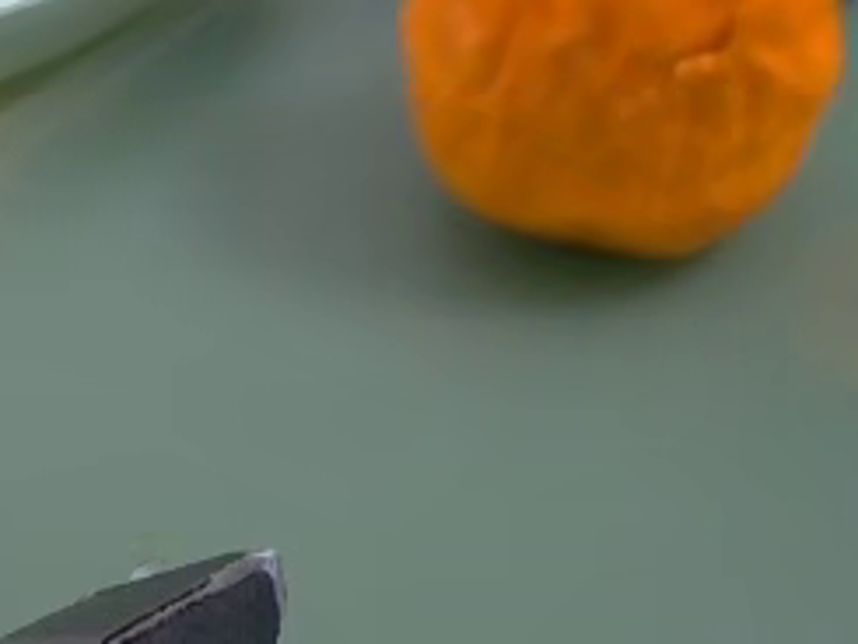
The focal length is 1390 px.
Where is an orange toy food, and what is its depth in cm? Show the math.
Position in the image: (621, 29)
Opposite edges: (404, 28), (838, 28)
Apparent size = 838 - 404 = 434 px
Physical size ~ 6.3 cm
Distance from the camera = focal length * physical size / apparent size = 1390 * 6.3 / 434 = 20.2 cm
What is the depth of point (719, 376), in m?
0.205
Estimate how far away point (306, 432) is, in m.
0.189
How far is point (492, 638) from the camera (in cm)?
16.8
